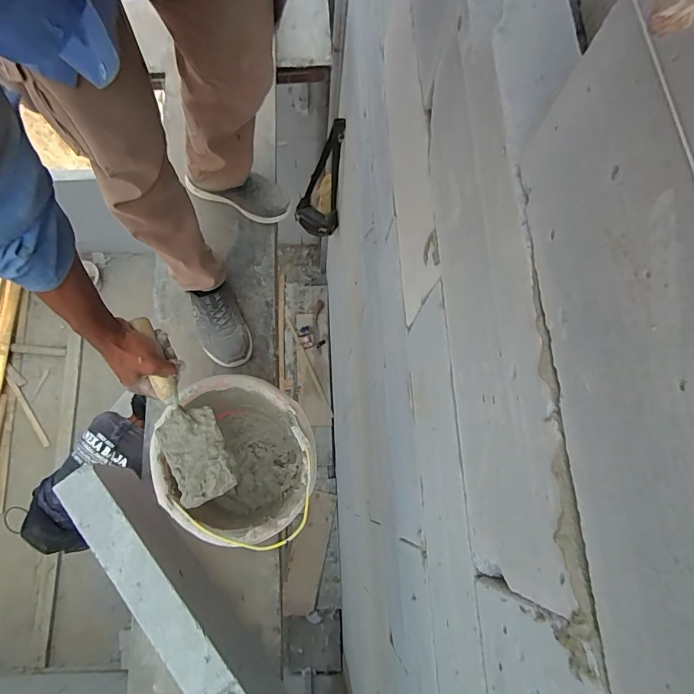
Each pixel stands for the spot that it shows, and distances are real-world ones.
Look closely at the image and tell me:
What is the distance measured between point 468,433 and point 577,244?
242 millimetres

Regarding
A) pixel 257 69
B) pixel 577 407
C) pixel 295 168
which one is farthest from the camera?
pixel 295 168

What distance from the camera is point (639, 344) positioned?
0.802ft

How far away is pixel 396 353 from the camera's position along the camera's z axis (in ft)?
2.739

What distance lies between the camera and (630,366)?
0.820 feet

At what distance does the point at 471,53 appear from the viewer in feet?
1.540

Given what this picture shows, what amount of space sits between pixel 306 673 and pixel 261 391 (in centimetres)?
208.4

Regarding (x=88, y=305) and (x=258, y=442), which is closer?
(x=88, y=305)

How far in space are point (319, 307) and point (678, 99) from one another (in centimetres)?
263.6

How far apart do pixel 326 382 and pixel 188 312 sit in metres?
1.704

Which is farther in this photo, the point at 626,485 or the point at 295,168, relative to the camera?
the point at 295,168

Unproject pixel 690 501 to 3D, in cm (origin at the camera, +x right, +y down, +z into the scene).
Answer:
(15.6, 7.3, 20.8)

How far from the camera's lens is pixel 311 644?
2.164 meters

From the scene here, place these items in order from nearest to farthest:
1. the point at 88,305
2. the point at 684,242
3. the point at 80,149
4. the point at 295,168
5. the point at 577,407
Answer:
the point at 684,242, the point at 577,407, the point at 88,305, the point at 80,149, the point at 295,168

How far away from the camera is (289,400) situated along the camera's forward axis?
75.2 centimetres

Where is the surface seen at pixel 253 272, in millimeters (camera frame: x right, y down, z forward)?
(-239, -175, 1039)

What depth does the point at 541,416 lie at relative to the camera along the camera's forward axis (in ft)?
1.086

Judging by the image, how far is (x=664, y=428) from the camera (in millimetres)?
225

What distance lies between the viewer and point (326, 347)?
107.12 inches

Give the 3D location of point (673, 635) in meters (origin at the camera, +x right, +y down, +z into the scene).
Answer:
(0.158, 0.143, 0.213)

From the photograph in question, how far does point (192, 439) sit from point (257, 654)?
47.1cm

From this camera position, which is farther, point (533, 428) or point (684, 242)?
point (533, 428)

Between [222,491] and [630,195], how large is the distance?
0.573 metres
